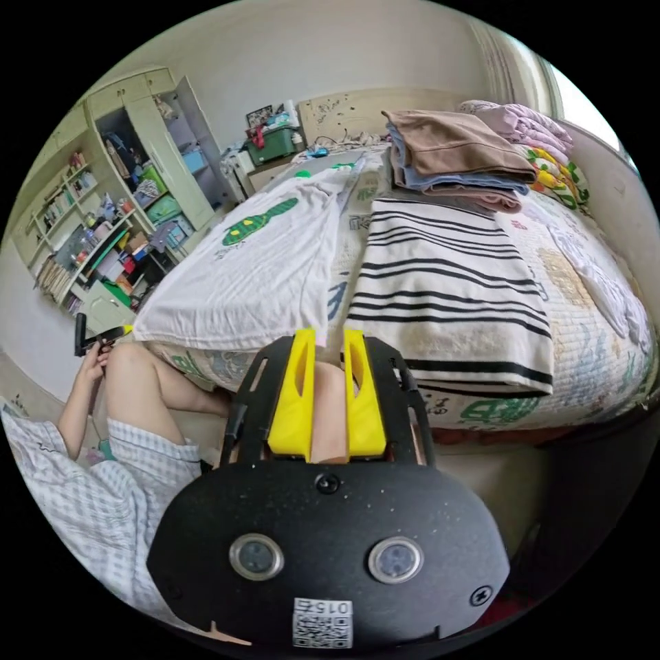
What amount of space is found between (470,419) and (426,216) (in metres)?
0.385

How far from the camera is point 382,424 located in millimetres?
65

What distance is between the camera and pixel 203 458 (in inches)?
15.39

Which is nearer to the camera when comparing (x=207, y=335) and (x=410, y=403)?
(x=410, y=403)

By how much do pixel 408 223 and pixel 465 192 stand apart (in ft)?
0.610

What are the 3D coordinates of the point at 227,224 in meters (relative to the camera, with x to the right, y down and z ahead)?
(-0.383, -0.407, 0.609)

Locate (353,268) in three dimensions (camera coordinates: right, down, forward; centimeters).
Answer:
(4.4, -10.8, 31.8)

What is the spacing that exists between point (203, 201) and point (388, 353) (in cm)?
299.2

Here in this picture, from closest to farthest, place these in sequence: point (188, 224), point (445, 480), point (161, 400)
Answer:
point (445, 480), point (161, 400), point (188, 224)

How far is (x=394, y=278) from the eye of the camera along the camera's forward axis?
251 millimetres

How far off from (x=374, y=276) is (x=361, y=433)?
24.5 centimetres

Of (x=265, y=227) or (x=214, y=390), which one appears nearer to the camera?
(x=265, y=227)

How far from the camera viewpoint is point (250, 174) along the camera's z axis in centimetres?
150.9

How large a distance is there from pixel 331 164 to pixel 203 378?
1.205m

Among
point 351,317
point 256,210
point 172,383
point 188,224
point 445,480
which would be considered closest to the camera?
point 445,480

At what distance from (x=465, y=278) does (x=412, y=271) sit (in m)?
0.077

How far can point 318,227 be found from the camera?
1.307 ft

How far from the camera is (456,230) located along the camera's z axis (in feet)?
0.941

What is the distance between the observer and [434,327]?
0.674 ft

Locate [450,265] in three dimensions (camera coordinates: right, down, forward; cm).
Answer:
(17.3, -9.4, 23.1)

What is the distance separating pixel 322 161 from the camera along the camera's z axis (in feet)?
3.211

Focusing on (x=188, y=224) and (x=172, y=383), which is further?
(x=188, y=224)

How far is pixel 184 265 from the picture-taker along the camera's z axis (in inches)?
19.67
